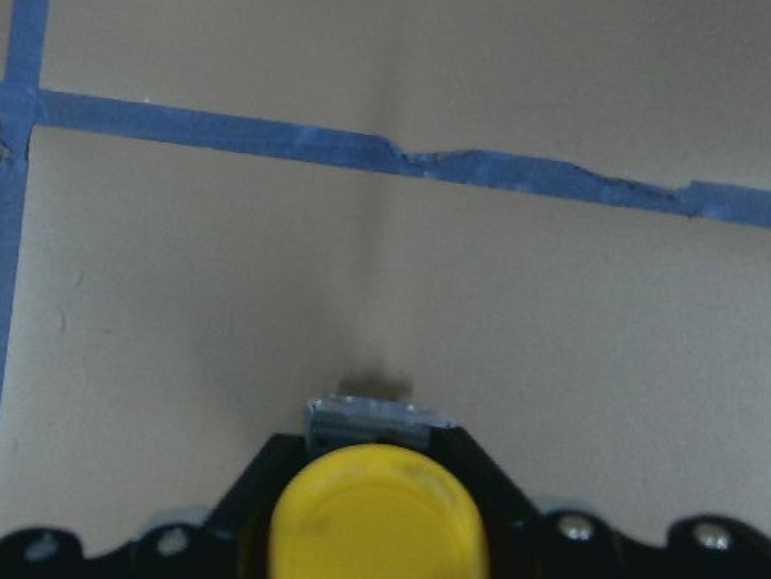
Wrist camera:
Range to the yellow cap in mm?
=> Relative to the camera, the yellow cap sits at a depth of 119 mm.
